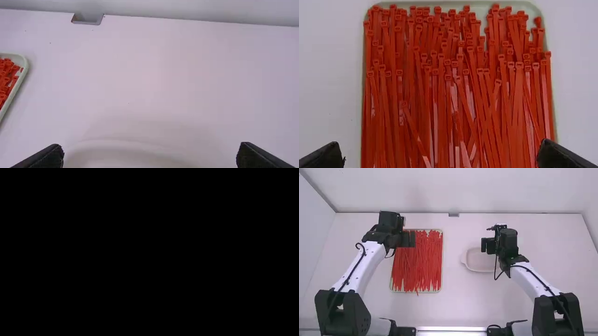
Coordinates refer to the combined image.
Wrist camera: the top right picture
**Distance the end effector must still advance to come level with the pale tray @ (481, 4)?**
roughly 247 mm

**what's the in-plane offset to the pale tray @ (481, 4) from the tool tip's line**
right 63 mm, up 41 mm

